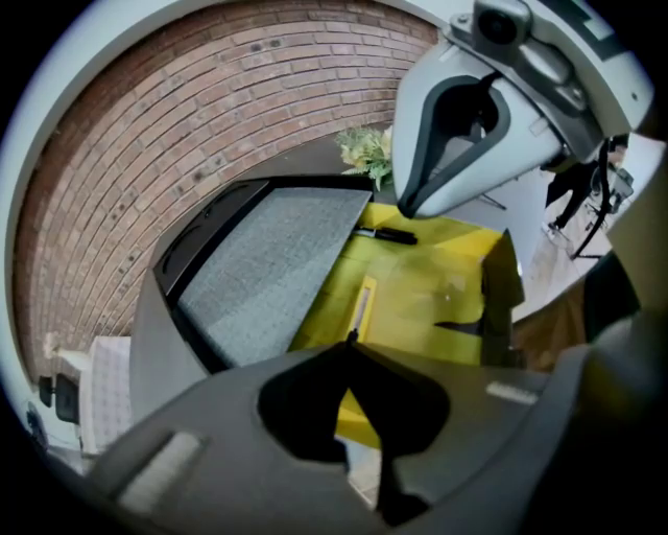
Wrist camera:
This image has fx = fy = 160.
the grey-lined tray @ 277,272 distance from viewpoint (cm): 12
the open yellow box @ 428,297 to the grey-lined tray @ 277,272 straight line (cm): 14
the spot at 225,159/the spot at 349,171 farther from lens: spot at 225,159
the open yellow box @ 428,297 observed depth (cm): 14
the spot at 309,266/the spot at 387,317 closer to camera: spot at 309,266
